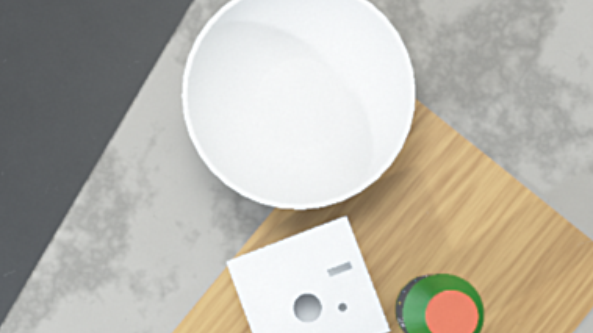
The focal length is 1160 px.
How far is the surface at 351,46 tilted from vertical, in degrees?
47
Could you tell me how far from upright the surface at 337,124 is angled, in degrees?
87
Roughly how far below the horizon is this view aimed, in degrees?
84
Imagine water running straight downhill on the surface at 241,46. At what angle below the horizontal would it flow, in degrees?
47
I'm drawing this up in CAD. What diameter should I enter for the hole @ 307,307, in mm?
21
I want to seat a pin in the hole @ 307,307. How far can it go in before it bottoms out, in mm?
25
